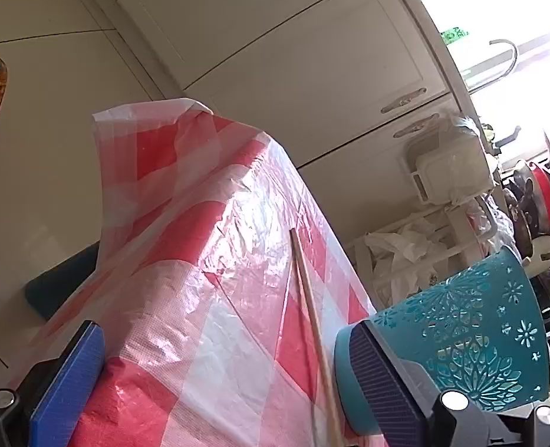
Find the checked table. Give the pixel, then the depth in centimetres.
(203, 212), 19 centimetres
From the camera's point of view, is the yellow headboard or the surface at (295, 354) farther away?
yellow headboard not found
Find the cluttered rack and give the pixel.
(434, 246)
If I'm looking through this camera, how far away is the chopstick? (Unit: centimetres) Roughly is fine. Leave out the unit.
26
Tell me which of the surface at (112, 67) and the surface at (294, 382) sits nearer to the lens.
surface at (294, 382)
